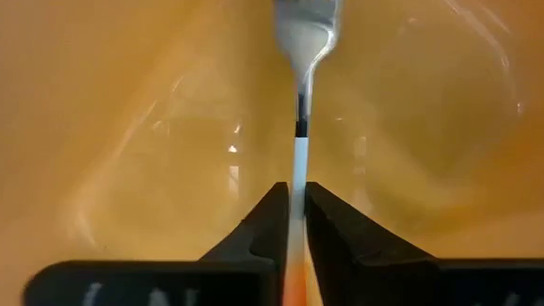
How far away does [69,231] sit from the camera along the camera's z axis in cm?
13.9

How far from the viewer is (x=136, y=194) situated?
134 mm

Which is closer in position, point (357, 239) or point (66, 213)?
point (357, 239)

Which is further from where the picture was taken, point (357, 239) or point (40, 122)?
point (40, 122)

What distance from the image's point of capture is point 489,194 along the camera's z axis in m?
0.125

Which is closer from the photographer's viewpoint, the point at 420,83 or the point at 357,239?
the point at 357,239

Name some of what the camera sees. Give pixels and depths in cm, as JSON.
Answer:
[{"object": "orange-handled fork", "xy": [305, 35], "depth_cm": 10.0}]

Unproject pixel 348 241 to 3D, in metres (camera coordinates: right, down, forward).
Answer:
(0.017, 0.020, 0.069)

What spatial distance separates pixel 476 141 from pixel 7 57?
19.6 cm

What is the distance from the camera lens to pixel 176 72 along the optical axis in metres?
0.122

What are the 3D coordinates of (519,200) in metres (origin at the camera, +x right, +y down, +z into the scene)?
(0.102, 0.019, 0.124)

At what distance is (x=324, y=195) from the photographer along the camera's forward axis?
3.79 inches

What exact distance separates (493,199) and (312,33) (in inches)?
3.97

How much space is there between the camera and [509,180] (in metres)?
0.122

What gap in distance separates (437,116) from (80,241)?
16.2cm

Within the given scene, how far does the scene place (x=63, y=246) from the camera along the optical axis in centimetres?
14.2

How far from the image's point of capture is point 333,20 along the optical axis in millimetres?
99

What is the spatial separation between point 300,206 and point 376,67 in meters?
0.062
